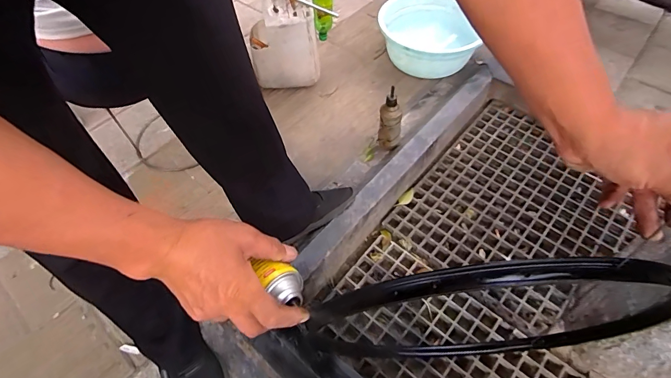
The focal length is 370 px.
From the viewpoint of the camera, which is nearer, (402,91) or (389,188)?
(389,188)

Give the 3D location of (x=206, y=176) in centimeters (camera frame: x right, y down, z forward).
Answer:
(-38.0, -3.7, 109.9)

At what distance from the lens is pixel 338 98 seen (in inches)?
48.88

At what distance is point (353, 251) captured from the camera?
3.328 feet

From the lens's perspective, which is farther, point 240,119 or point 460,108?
point 460,108

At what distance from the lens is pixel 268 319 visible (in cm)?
36.7

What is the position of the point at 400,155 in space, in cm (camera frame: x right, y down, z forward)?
(18.7, -9.5, 104.8)

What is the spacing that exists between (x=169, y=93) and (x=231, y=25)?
0.497ft

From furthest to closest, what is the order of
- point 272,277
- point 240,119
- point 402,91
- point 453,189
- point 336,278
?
point 402,91 → point 453,189 → point 336,278 → point 240,119 → point 272,277

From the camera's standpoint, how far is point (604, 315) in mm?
722

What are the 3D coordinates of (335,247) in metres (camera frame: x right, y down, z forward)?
(0.001, 0.140, 0.896)

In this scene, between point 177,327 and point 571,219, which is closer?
point 177,327

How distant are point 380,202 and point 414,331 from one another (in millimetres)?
324

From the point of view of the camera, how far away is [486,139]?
3.932ft

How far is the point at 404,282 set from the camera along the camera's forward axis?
1.437ft

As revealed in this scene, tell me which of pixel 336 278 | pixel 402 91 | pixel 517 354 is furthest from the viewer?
pixel 402 91

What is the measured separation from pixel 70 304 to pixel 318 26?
101.5cm

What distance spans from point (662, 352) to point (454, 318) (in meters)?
0.384

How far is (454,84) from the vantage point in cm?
123.8

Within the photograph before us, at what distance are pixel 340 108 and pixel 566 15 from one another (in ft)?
3.168

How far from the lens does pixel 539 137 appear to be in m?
1.145

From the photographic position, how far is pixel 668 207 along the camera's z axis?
35.4 centimetres

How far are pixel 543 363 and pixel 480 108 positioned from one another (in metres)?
0.799
